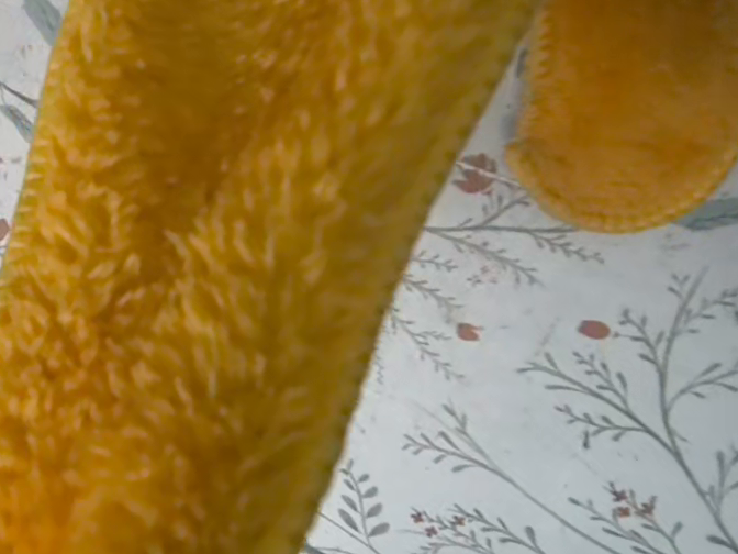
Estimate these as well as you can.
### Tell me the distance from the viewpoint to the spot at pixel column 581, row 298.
The depth is 11 in.

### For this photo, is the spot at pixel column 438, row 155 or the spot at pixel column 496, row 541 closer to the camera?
Pretty sure it's the spot at pixel column 438, row 155.

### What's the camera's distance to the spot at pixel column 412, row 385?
11 in or so.

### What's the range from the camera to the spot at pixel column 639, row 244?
It's about 11 in away.

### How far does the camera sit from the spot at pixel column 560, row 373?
Maybe 11 in.

